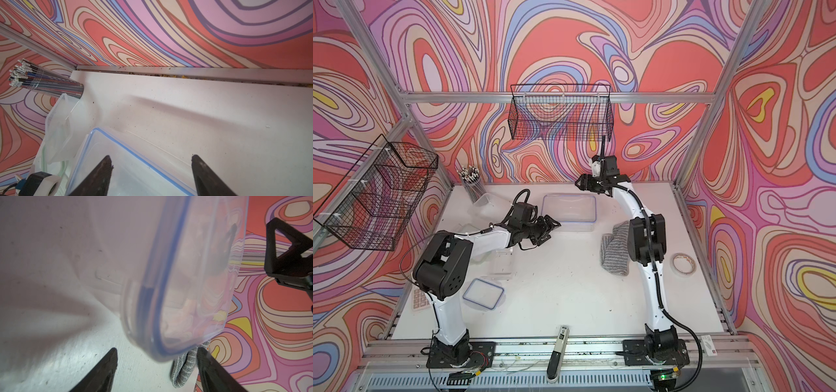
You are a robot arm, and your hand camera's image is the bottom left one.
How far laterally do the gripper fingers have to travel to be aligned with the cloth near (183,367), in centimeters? 6.7 to the right
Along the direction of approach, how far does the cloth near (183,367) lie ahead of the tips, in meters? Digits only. 0.104
